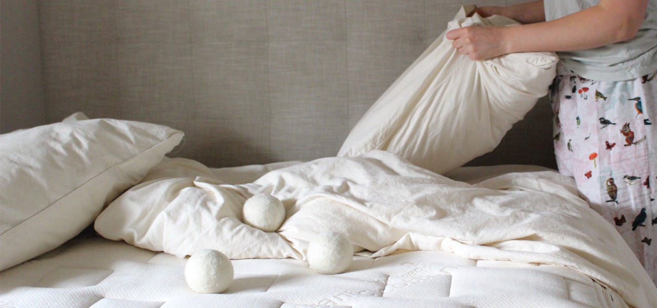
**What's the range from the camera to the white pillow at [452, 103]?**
205.5 centimeters

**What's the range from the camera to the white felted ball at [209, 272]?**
154.9 centimeters

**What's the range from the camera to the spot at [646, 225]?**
195.9 centimeters

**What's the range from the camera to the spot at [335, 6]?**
238.2 centimeters

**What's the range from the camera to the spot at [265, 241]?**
172.2 centimeters

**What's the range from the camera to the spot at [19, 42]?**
235.1 centimeters

